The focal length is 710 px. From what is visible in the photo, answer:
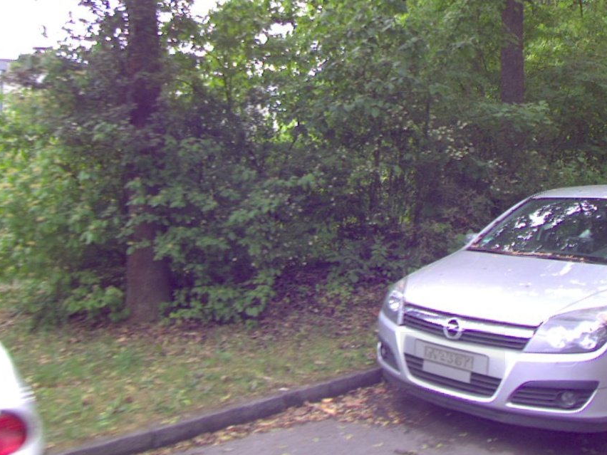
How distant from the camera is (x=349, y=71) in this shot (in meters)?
7.36

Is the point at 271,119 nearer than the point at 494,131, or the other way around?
the point at 271,119

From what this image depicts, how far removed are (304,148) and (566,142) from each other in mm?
4815

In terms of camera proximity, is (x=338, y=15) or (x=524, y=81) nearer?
(x=338, y=15)

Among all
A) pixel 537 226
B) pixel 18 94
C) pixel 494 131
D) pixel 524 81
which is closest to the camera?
pixel 537 226

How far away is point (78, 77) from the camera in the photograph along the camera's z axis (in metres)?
6.52

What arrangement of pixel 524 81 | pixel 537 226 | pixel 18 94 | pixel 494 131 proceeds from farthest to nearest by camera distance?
pixel 524 81
pixel 494 131
pixel 18 94
pixel 537 226

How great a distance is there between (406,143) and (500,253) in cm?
335

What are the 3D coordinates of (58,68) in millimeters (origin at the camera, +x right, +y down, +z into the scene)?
(-2055, -1273, 5711)

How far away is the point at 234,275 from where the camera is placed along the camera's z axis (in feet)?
22.6

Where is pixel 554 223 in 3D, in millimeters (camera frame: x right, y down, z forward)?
(2114, -45, 6158)

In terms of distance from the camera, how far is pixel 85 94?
619 centimetres

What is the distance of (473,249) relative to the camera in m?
5.27

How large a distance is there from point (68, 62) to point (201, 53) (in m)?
1.68

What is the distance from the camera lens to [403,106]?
7210mm

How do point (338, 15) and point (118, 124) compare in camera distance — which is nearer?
point (118, 124)

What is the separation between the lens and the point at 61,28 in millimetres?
6223

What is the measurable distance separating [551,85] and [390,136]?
5054 mm

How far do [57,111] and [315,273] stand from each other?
2.92m

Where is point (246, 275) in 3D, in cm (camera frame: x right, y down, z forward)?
(-56, 44, 689)

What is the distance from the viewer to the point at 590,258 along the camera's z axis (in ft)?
15.1

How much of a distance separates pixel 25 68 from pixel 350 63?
3.54 m

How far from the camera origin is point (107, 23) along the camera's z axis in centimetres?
625
